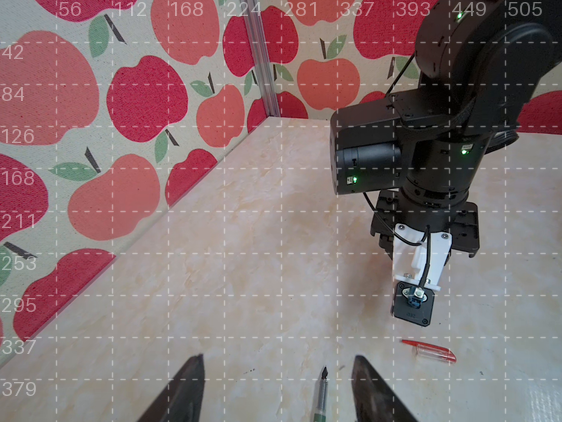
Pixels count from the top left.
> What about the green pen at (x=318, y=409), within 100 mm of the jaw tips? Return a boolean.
False
